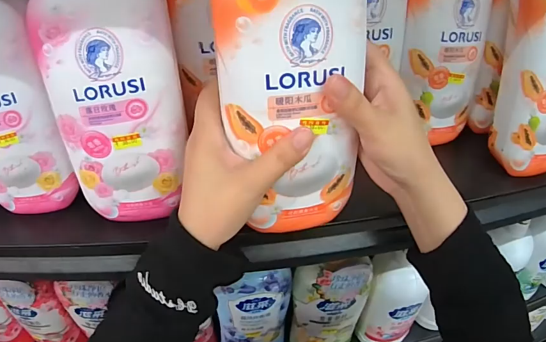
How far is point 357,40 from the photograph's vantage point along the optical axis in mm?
242

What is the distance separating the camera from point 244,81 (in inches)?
9.51

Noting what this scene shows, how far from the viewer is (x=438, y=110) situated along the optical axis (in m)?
0.389

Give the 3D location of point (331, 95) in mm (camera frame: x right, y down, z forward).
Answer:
(38, -47, 248)

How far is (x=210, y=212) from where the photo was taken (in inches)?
10.49

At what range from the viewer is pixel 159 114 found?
0.923ft

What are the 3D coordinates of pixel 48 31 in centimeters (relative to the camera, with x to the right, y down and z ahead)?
(-14.8, -9.5, 22.2)

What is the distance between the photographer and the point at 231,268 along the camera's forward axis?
1.042 ft

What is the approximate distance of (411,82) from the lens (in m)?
0.373

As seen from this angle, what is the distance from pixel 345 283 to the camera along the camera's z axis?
1.463 ft

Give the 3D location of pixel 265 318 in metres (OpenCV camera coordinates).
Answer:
(-0.004, 0.193, 0.495)

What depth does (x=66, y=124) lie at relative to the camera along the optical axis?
0.890 feet
